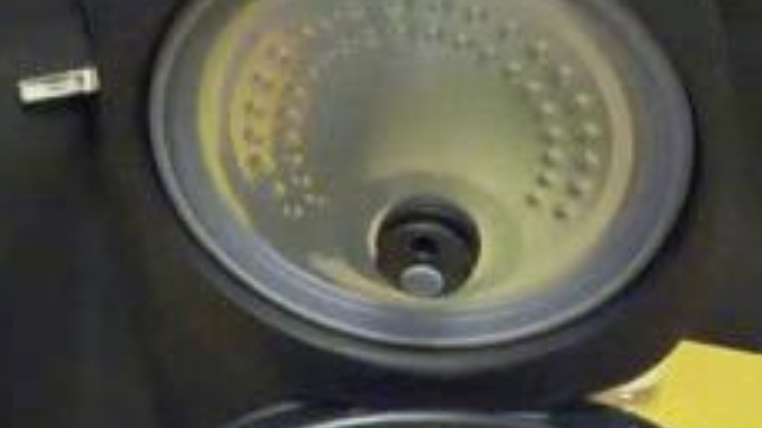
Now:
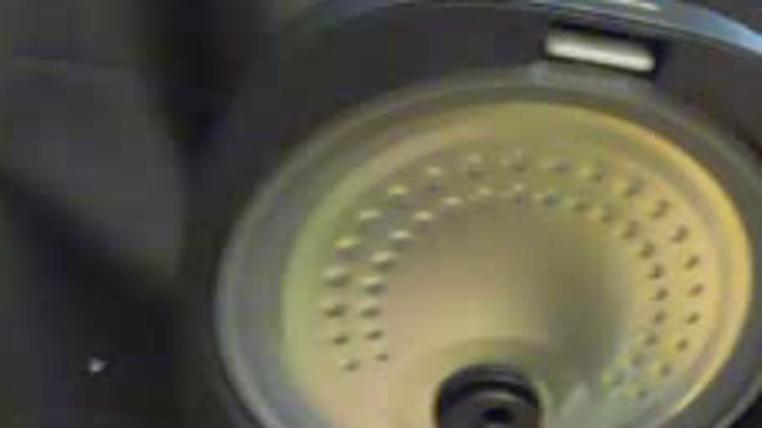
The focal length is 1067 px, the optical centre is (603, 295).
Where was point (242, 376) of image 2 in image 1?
[204, 236]
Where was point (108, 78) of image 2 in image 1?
hidden
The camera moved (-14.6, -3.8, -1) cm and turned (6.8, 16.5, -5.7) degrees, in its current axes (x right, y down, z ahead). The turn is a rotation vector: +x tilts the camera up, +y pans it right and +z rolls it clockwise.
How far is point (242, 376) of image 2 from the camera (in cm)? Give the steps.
In image 1: (204, 236)
Lens distortion: too large to triangulate
Depth: about 36.5 cm
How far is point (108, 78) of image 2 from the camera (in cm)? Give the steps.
In image 1: hidden, so can't triangulate
Depth: about 86.9 cm
